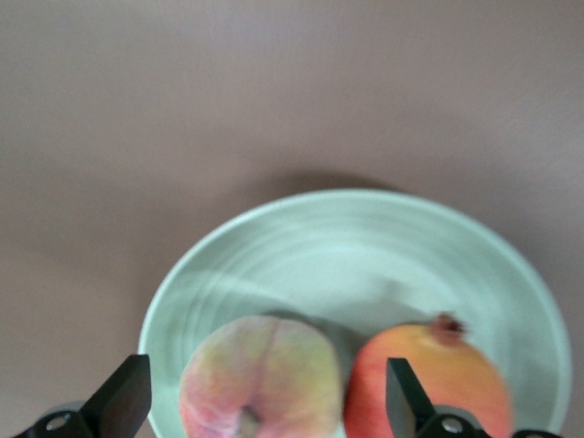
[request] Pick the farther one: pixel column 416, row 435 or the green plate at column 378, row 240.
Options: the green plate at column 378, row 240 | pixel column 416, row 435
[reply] the green plate at column 378, row 240
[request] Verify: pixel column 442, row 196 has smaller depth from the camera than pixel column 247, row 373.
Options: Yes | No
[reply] No
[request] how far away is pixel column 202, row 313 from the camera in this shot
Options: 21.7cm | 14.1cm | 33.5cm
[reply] 21.7cm
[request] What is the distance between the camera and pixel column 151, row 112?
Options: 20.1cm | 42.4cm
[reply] 20.1cm
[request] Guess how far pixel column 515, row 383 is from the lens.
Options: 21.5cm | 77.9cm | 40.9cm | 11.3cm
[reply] 21.5cm
